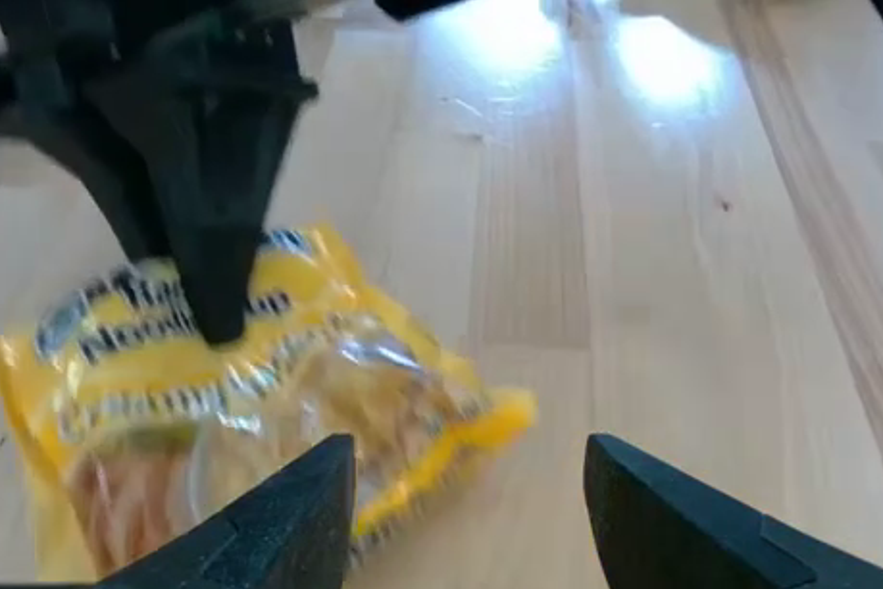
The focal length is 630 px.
The gripper's remaining advance to be level with the yellow Maruchan packet at pixel (158, 420) is forty-seven millimetres.
Aligning the TCP with the yellow Maruchan packet at pixel (158, 420) requires a shift to the left.
